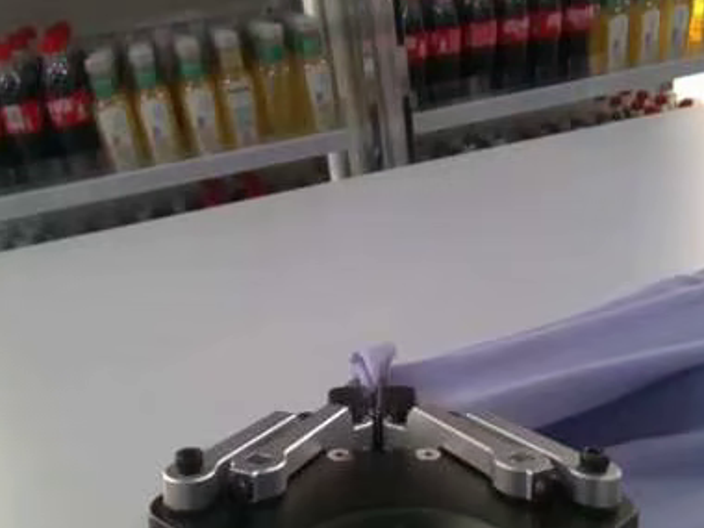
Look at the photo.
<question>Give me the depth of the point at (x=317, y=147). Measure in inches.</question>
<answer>43.6 inches.</answer>
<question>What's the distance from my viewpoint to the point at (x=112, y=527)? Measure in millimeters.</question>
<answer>251 millimeters.</answer>
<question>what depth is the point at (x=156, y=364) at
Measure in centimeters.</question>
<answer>35.4 centimeters.</answer>
